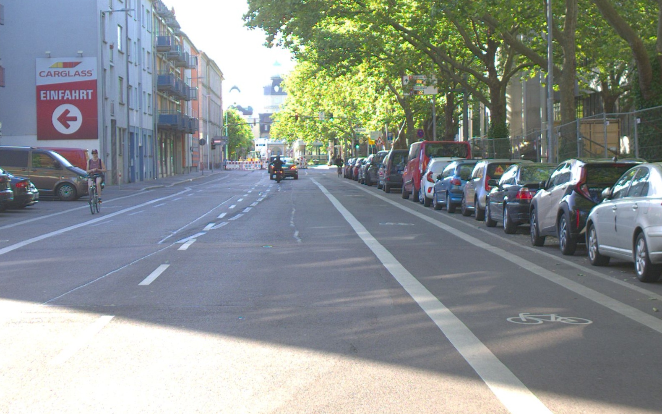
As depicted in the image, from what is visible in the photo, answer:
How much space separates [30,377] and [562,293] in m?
7.73

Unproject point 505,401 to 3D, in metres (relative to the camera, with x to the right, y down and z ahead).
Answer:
(1.12, 1.24, 9.27)

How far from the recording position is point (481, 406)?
9.15 meters

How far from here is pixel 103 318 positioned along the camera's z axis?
13602 mm

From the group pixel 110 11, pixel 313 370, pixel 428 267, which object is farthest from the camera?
pixel 110 11

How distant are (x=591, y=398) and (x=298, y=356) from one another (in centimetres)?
258

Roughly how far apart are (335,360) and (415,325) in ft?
8.16

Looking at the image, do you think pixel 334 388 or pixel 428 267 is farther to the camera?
pixel 428 267

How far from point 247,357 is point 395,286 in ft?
19.6

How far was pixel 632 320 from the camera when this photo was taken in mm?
13723

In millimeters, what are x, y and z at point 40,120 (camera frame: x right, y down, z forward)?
(-14385, -4229, 70774)

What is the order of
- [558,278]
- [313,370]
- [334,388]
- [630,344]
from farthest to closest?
[558,278] > [630,344] > [313,370] > [334,388]

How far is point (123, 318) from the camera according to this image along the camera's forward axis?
13.6 meters

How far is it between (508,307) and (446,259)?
21.2ft

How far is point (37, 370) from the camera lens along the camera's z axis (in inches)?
417

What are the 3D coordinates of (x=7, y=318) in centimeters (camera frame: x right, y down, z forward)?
(-306, 105, 1355)

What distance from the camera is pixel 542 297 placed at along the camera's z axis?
51.6 feet

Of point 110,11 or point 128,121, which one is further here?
point 128,121

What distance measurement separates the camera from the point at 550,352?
11542 millimetres

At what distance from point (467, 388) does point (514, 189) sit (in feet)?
64.7

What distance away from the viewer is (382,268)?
19458 mm

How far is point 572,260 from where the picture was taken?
21266 mm

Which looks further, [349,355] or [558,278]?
[558,278]
